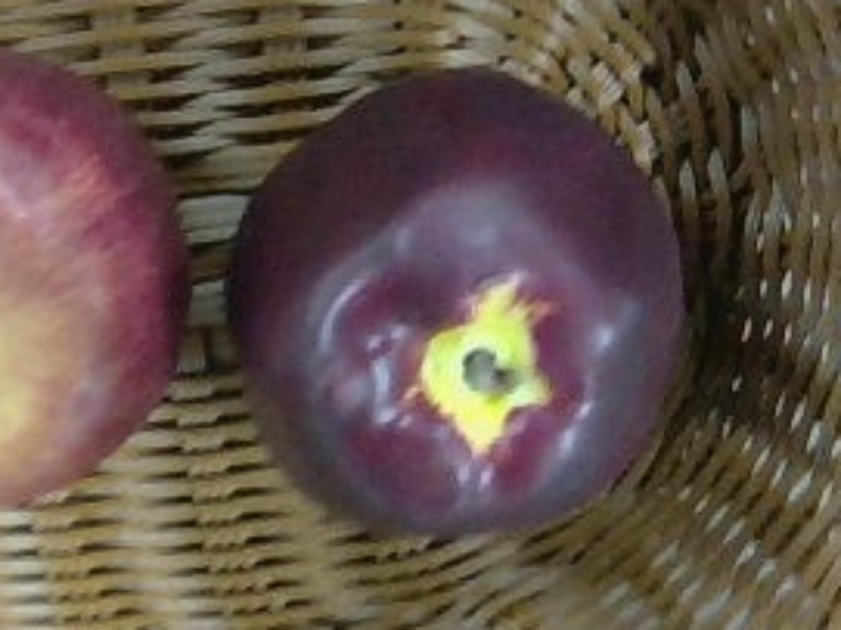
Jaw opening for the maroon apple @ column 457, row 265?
7.0 cm

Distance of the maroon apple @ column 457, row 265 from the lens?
20.6 cm

